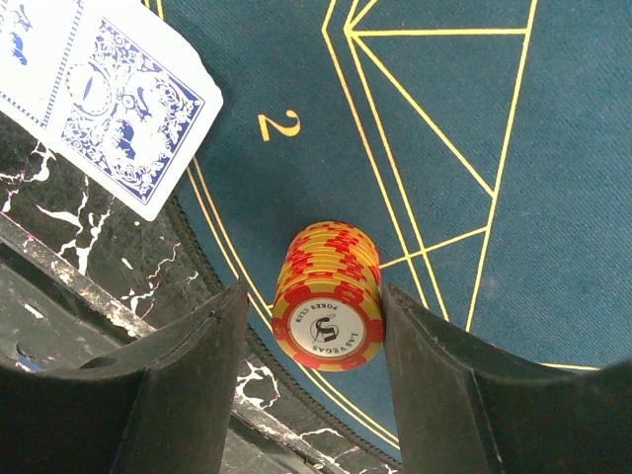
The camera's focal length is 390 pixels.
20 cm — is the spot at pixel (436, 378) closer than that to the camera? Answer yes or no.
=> Yes.
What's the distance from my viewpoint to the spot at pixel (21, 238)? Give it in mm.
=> 212 mm.
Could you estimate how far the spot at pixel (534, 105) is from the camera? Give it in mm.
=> 137 mm.
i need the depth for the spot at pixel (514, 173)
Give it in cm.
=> 14.9 cm.
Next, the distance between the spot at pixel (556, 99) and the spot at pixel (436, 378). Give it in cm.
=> 11.3 cm.
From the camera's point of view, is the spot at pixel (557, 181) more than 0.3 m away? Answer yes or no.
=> No.
